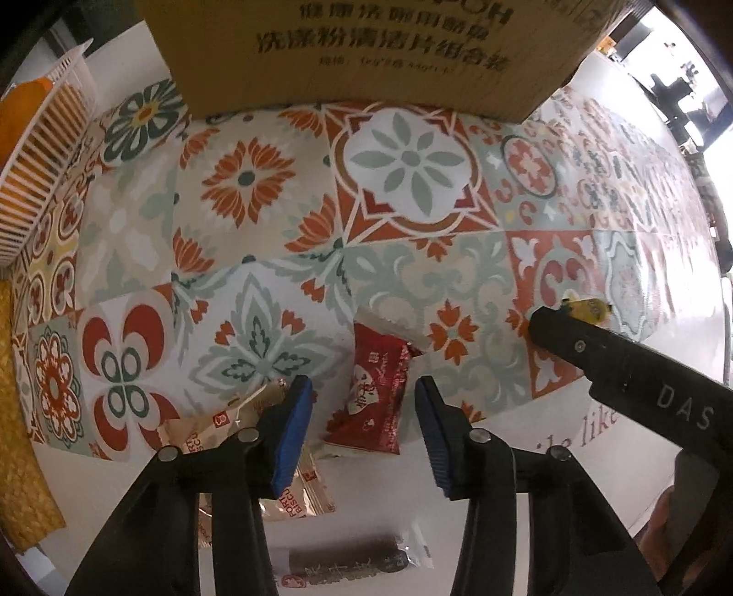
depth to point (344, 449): 4.9 inches
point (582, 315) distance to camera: 4.5 inches
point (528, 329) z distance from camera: 5.2 inches
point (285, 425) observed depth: 3.2 inches
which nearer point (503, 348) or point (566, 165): Point (503, 348)
